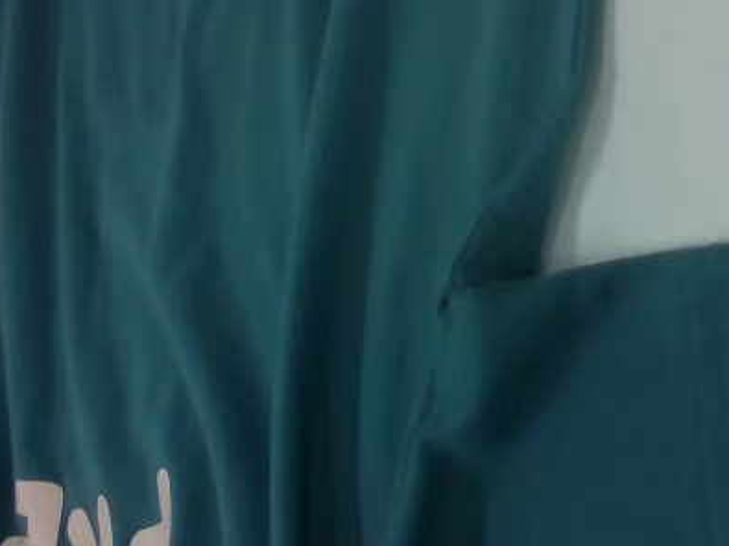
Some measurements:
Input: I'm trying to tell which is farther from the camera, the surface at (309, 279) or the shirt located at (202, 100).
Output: The shirt located at (202, 100)
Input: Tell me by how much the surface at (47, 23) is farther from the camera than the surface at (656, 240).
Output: Roughly 8 inches
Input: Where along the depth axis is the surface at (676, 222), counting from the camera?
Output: Roughly 9 inches
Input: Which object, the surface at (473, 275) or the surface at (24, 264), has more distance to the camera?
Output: The surface at (24, 264)
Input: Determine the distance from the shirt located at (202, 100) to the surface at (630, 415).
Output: Roughly 8 inches
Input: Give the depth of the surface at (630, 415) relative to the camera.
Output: Roughly 9 inches
